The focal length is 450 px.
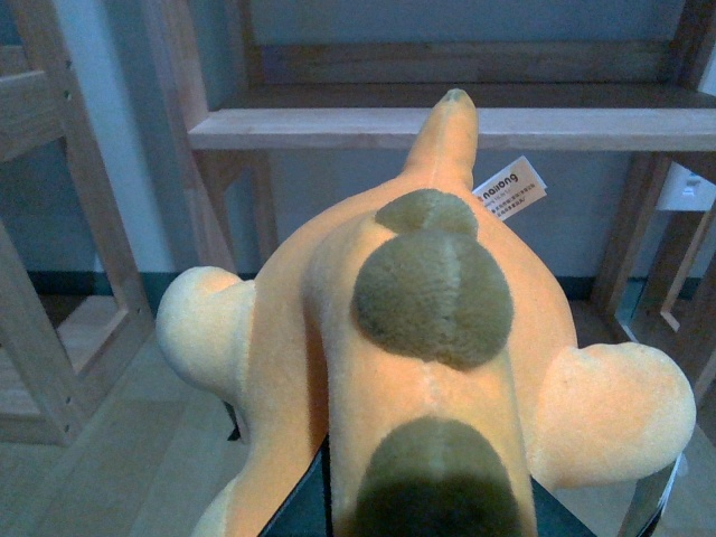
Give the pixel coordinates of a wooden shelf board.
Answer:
[335,129]

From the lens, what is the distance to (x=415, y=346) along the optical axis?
0.207 ft

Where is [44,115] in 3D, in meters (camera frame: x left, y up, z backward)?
(0.460, 0.230, -0.645)

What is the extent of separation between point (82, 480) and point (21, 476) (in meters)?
0.09

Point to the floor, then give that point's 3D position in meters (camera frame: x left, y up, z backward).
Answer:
(135, 448), at (0.345, -0.272, -0.685)

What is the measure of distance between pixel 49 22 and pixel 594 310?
104.8cm

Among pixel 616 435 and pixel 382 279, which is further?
pixel 616 435

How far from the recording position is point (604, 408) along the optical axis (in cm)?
12.6

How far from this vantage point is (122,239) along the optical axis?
0.86 metres

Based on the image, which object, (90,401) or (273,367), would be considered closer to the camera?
(273,367)

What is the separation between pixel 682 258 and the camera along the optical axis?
0.78m

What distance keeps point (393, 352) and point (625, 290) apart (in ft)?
3.12

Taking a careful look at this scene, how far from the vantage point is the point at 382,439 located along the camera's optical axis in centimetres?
6.2

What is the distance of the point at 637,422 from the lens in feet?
0.41

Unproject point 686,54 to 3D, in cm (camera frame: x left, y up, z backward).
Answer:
(-46.9, 31.3, -63.0)

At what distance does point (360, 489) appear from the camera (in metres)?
0.06

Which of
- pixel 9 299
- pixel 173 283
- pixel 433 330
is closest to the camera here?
pixel 433 330

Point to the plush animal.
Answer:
[432, 291]

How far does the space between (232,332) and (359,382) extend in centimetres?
8.7

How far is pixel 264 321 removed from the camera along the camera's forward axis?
0.14 m

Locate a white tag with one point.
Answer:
(510, 187)
